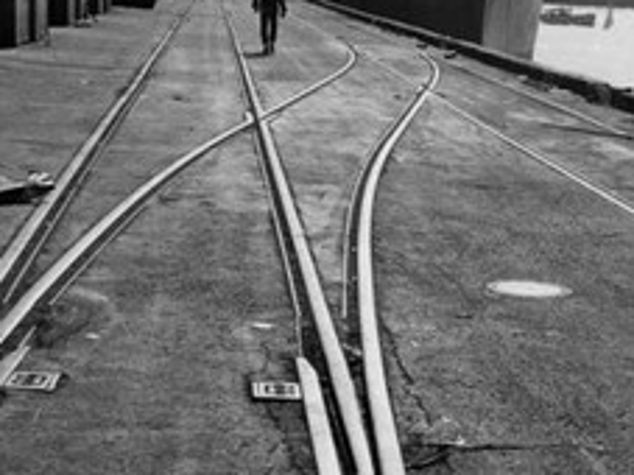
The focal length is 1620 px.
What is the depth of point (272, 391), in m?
7.465
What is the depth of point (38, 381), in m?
7.383
